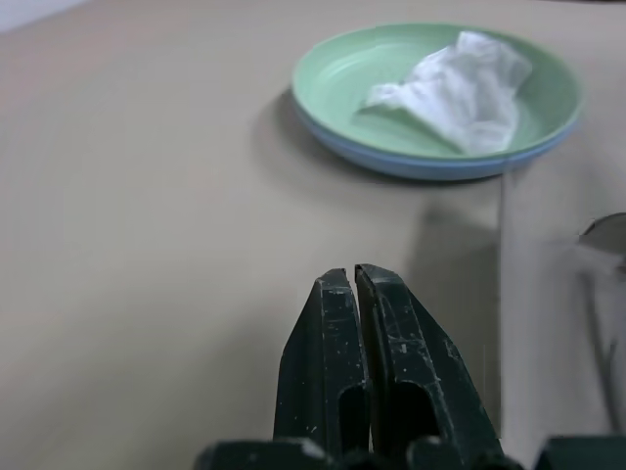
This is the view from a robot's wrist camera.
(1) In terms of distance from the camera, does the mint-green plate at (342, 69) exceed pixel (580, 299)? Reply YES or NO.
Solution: YES
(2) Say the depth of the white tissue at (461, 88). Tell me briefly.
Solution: Looks like 0.264 meters.
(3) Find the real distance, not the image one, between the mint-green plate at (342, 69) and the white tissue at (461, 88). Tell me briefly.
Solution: Roughly 0.091 meters.
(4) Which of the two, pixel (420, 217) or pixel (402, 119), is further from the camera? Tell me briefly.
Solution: My answer is pixel (402, 119).
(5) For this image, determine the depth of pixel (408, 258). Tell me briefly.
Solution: 0.186 meters from the camera.
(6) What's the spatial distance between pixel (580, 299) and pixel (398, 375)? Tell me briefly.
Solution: My estimate is 0.140 meters.
